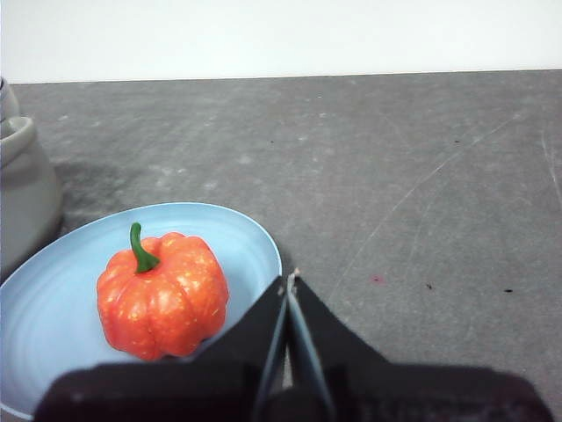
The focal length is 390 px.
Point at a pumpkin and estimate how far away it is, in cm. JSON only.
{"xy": [162, 294], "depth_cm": 22.2}
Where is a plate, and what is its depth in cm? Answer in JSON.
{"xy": [53, 291], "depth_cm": 30.1}
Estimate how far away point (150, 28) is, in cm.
74.1
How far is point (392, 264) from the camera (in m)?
0.31
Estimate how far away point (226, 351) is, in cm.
8.2
